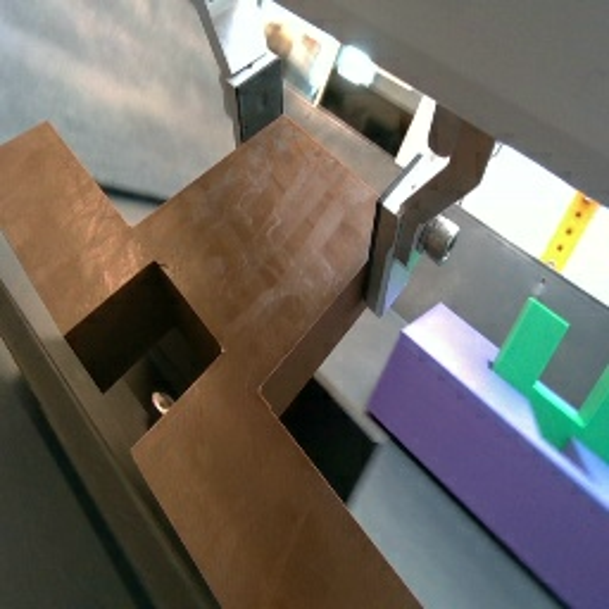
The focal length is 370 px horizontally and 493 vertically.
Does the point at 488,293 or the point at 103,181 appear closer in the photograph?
the point at 103,181

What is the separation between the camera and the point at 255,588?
7.8 centimetres

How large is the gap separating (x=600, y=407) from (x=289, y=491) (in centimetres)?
30.7

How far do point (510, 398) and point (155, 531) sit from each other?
0.883 feet

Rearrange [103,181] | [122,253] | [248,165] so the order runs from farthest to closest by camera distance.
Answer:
[103,181] → [248,165] → [122,253]

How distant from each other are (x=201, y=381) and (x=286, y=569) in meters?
0.041

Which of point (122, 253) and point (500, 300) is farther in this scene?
point (500, 300)

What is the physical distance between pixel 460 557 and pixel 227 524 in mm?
174

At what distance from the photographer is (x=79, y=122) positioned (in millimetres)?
285

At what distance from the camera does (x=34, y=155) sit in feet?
0.434

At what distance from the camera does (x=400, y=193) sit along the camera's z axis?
10.8cm

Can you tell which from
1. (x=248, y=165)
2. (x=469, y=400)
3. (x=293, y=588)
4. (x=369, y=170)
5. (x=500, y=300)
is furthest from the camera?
(x=369, y=170)

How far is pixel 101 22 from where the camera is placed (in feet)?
1.055

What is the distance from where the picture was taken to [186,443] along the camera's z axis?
91 millimetres

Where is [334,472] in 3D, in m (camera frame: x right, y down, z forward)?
(0.014, 0.049, 0.143)

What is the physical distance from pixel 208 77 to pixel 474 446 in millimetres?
420

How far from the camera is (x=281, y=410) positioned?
0.399 ft

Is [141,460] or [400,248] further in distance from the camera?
[400,248]

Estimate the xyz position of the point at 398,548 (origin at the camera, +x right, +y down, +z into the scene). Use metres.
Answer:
(0.050, 0.091, 0.183)

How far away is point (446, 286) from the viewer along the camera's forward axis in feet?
1.718

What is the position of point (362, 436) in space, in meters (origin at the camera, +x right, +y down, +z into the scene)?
(0.024, 0.037, 0.137)

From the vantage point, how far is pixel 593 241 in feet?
1.740

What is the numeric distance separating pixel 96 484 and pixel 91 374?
38mm
